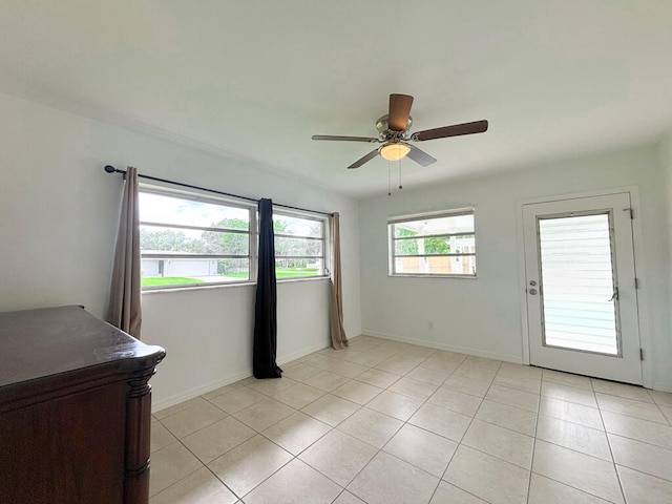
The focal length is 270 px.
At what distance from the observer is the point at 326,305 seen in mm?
4238

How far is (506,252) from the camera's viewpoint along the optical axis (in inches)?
141

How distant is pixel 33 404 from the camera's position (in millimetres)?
643

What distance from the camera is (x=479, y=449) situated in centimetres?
191

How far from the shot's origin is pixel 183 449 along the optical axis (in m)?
1.93

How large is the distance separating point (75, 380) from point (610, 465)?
9.29 feet

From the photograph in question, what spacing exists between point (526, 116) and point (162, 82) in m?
2.70

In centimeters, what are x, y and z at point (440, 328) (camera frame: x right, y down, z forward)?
(157, 114, 409)

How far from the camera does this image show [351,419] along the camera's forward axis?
7.53ft

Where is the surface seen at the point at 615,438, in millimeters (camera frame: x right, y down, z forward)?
(2057, 1370, 2004)

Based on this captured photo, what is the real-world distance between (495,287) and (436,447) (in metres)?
2.42

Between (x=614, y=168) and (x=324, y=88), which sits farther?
(x=614, y=168)

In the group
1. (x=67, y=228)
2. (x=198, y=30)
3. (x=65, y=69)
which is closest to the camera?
(x=198, y=30)

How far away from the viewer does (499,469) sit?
1723 mm

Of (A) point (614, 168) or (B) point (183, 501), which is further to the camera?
(A) point (614, 168)

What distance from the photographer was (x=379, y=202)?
479cm

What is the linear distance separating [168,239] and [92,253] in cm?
58

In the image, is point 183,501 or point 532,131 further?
point 532,131

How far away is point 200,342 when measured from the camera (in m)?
2.74

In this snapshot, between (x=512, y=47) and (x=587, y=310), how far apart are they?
9.81ft

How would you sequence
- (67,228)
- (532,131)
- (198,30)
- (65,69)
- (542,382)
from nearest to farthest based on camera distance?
(198,30) < (65,69) < (67,228) < (532,131) < (542,382)

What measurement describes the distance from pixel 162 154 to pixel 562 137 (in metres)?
3.76

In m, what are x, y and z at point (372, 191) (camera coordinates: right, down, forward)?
(0.60, -0.99, 4.49)
